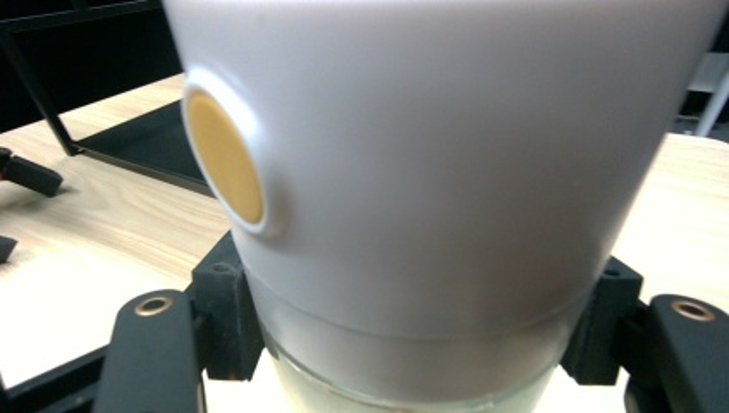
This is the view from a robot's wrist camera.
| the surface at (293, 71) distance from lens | 4.1 cm |
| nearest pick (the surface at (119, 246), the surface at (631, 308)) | The surface at (631, 308) |
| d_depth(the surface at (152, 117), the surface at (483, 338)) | 41.7 cm |
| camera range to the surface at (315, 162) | 4.6 cm |
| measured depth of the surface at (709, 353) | 5.9 cm |
